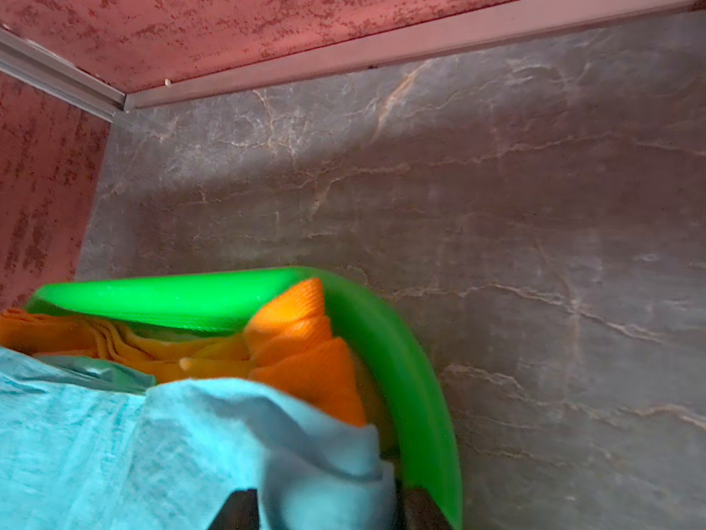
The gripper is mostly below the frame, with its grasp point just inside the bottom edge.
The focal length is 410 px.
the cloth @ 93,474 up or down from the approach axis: down
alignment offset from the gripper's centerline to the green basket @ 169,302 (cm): left 8.6, down 2.1
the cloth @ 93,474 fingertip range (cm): 19.7
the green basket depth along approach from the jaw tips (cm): 13.4
